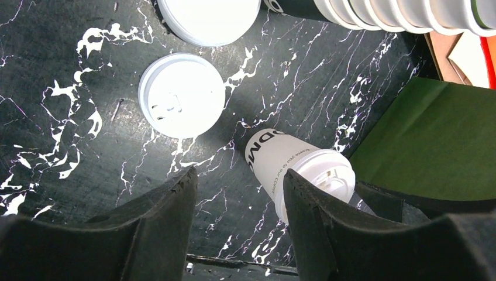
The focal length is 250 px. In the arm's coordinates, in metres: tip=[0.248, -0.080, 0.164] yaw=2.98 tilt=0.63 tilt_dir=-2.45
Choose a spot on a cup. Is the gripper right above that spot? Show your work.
Cup: pixel (276, 152)
Where the gripper would land: (184, 112)
Error right in the image: about 0.084 m
Error up in the image: about -0.042 m
Image right, in the arm's axes = (cos(yaw), sin(yaw)) = (cos(2.98), sin(2.98)) = (-0.987, 0.161)
Image up, in the arm's axes = (-sin(yaw), cos(yaw)) = (-0.161, -0.987)
Move = error right * image right + error up * image up = 0.084 * (-0.987, 0.161) + (-0.042) * (-0.161, -0.987) = (-0.076, 0.055) m
Target = tip + move = (0.248, -0.080) + (-0.076, 0.055) = (0.172, -0.025) m
Distance to move = sqrt((-0.076)^2 + 0.055^2) = 0.094 m
Lined up (within 0.02 m)? 0.094 >= 0.02, so no
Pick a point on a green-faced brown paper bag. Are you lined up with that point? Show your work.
Green-faced brown paper bag: pixel (424, 155)
Where the gripper would land: (184, 112)
Error right in the image: about 0.305 m
Error up in the image: about -0.078 m
Image right, in the arm's axes = (cos(yaw), sin(yaw)) = (cos(2.98), sin(2.98)) = (-0.987, 0.161)
Image up, in the arm's axes = (-sin(yaw), cos(yaw)) = (-0.161, -0.987)
Move = error right * image right + error up * image up = 0.305 * (-0.987, 0.161) + (-0.078) * (-0.161, -0.987) = (-0.288, 0.126) m
Target = tip + move = (0.248, -0.080) + (-0.288, 0.126) = (-0.040, 0.046) m
Distance to move = sqrt((-0.288)^2 + 0.126^2) = 0.314 m
Lined up (within 0.02 m)? 0.314 >= 0.02, so no
